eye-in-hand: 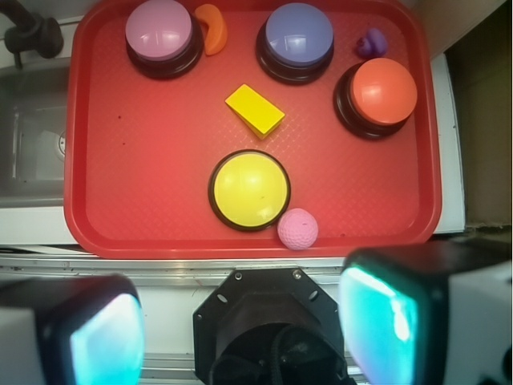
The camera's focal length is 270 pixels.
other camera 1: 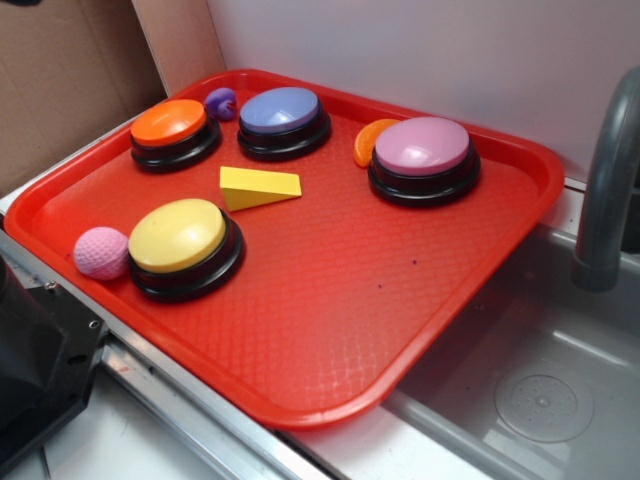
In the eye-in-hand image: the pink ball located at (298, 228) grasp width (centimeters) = 4
